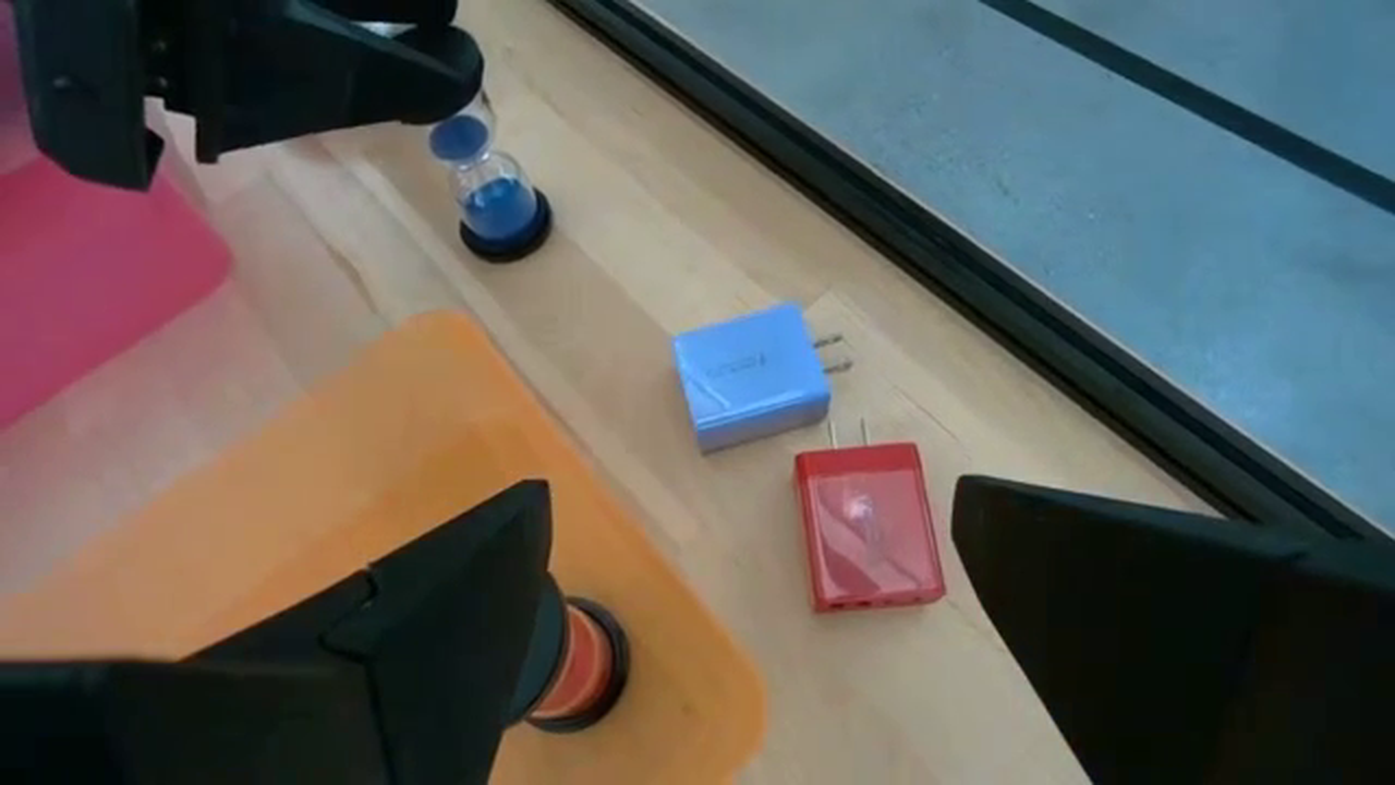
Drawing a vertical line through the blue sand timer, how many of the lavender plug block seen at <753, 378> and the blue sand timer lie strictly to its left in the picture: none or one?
none
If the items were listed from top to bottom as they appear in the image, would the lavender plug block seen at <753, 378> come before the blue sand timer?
no
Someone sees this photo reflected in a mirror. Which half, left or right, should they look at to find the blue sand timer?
right
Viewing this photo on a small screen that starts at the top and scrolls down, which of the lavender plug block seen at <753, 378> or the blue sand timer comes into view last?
the lavender plug block
